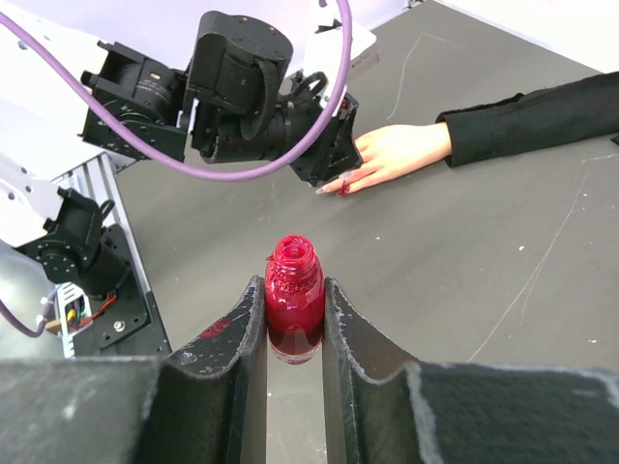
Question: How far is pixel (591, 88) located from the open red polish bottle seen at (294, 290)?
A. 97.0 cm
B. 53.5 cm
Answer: B

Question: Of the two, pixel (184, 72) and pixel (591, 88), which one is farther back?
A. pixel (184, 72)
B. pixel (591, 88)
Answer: B

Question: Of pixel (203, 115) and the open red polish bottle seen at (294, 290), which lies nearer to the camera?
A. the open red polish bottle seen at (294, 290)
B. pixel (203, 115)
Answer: A

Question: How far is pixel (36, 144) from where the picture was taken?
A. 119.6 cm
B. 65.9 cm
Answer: B

